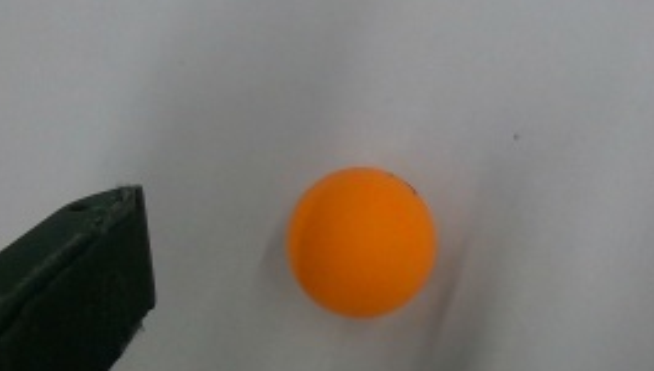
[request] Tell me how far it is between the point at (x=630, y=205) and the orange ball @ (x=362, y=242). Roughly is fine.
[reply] Approx. 0.08 m.
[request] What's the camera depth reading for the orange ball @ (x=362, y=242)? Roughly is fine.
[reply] Approx. 0.13 m.
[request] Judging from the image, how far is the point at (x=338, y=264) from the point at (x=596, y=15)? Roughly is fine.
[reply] Approx. 0.11 m.
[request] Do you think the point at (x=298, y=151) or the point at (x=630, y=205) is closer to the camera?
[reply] The point at (x=630, y=205).
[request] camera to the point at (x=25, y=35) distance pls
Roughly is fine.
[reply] Approx. 0.22 m.
